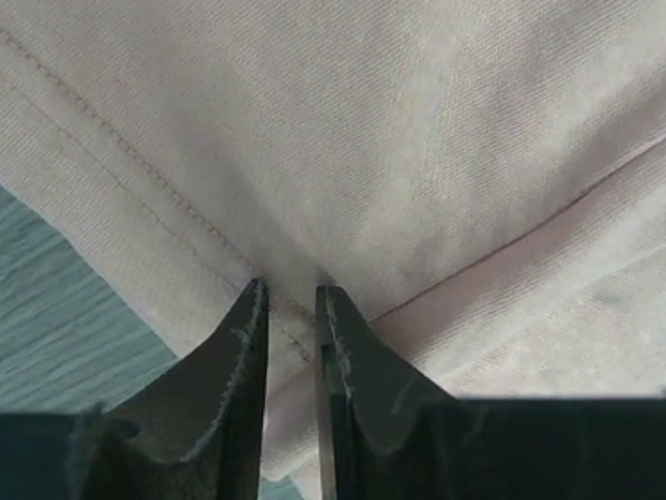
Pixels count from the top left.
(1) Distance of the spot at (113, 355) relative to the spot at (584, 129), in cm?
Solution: 11.7 cm
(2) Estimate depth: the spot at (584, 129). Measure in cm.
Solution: 13.2 cm
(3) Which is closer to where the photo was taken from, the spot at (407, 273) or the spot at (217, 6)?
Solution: the spot at (217, 6)
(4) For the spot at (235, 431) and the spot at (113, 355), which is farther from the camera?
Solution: the spot at (113, 355)
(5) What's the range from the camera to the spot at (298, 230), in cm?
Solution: 14.7 cm
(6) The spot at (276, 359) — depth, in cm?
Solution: 16.3 cm
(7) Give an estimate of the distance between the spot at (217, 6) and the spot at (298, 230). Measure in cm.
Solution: 4.8 cm
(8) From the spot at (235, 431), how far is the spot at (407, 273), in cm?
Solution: 7.7 cm
